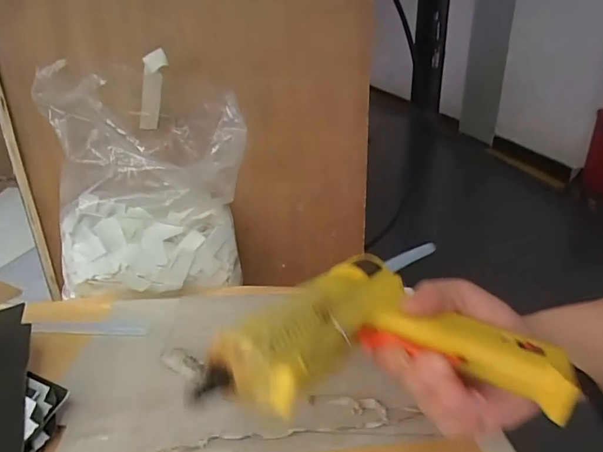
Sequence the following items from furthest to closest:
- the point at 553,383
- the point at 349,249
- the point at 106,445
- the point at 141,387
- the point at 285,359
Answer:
1. the point at 349,249
2. the point at 141,387
3. the point at 106,445
4. the point at 553,383
5. the point at 285,359

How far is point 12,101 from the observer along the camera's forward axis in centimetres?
47.4

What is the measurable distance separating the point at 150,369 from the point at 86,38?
372 millimetres

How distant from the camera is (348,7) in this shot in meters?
0.734

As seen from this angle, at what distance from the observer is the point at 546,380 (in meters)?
0.241

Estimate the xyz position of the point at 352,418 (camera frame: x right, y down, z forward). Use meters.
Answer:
(0.038, 0.146, 0.334)

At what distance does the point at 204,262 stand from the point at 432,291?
0.278 meters

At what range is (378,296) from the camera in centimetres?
28.9

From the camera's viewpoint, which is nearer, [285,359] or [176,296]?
[285,359]

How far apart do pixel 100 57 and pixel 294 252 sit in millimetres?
332

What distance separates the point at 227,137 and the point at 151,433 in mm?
276

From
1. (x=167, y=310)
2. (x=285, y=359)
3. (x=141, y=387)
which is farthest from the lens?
(x=167, y=310)

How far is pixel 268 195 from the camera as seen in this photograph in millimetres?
541

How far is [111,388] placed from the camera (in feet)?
1.219

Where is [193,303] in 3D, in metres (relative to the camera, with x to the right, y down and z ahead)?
(-0.114, 0.082, 0.469)

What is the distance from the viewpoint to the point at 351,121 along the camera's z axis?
58.0 centimetres

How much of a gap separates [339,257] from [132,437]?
351 millimetres

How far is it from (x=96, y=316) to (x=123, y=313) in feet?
0.107

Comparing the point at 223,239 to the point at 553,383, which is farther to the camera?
the point at 223,239

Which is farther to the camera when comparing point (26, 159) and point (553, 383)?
point (26, 159)

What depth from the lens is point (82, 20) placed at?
0.484m

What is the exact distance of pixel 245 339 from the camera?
0.213 m

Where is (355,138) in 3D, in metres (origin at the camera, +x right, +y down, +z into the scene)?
(0.072, -0.116, 0.590)
